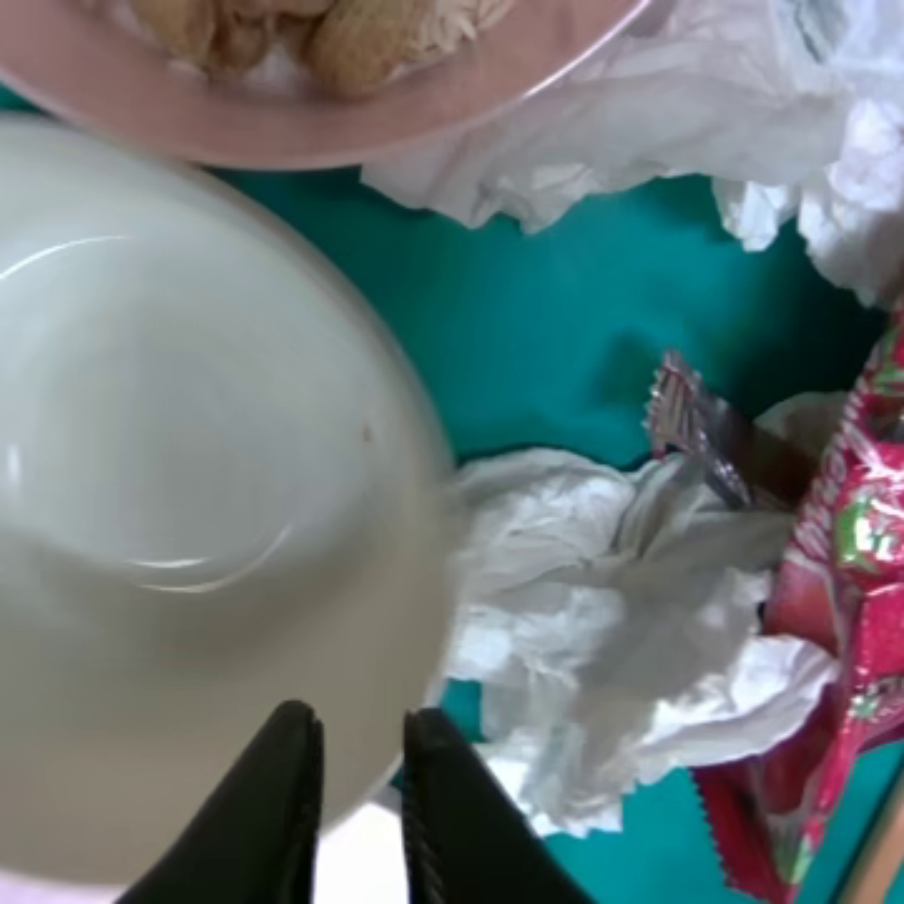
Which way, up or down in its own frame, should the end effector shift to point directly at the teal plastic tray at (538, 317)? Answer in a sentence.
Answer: In the gripper frame, pointing straight at the teal plastic tray at (538, 317) requires the gripper to move up.
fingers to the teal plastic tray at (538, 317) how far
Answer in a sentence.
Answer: The gap between the jaw tips and the teal plastic tray at (538, 317) is about 3 inches.
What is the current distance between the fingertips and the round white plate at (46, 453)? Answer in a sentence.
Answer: Measured at the fingertips, my distance to the round white plate at (46, 453) is 3 inches.
